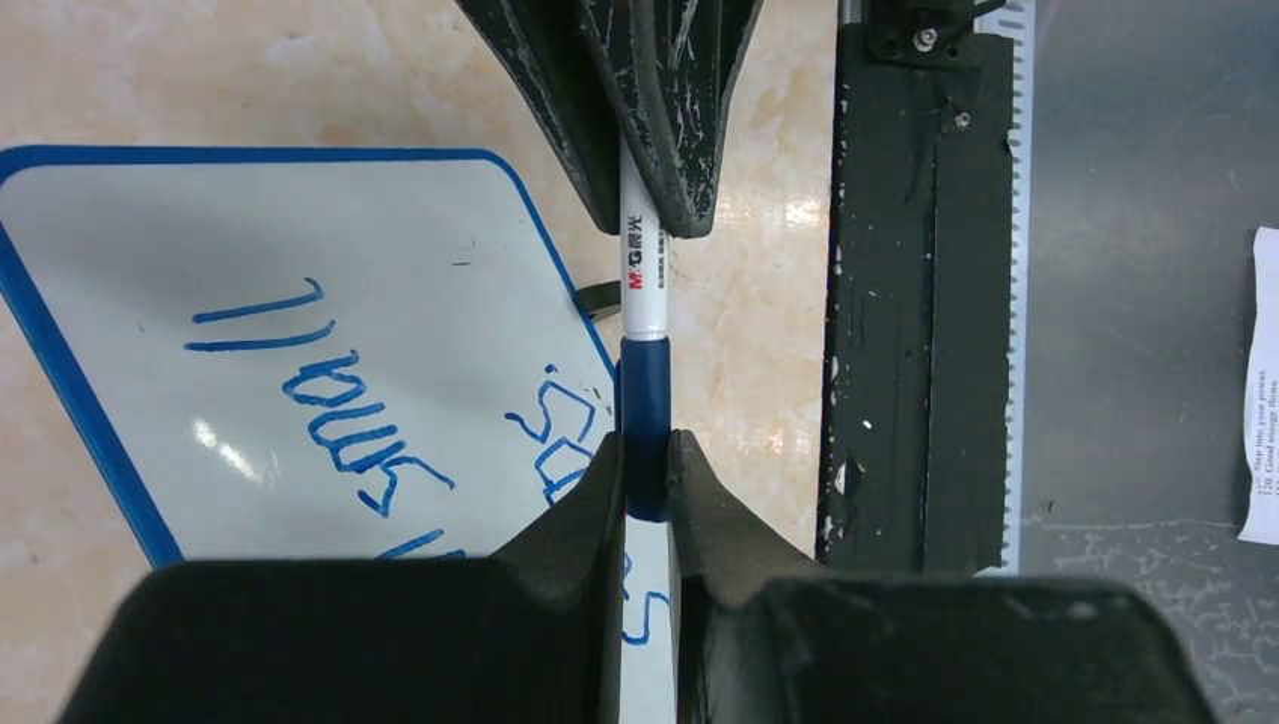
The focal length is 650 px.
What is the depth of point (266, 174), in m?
0.217
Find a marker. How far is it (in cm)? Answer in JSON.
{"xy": [646, 346], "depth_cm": 13.8}
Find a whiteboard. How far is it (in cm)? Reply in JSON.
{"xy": [317, 346], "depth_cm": 21.0}
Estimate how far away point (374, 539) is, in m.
0.203
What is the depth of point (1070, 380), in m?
0.411
